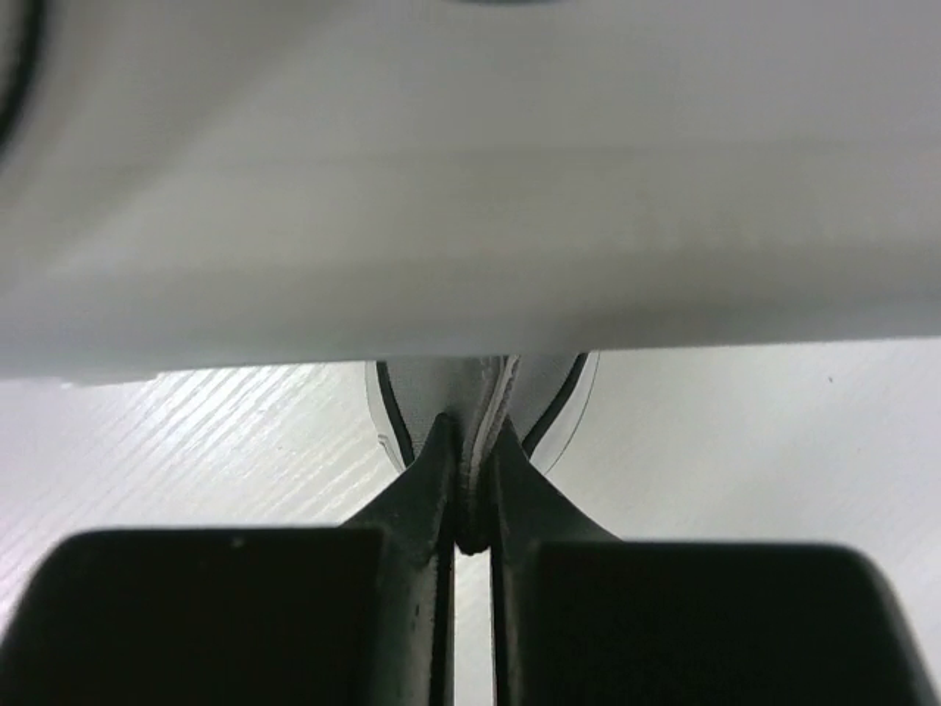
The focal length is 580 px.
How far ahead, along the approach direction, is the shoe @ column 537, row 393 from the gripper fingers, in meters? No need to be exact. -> 0.04
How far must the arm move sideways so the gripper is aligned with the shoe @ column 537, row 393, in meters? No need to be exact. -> right: 0.02
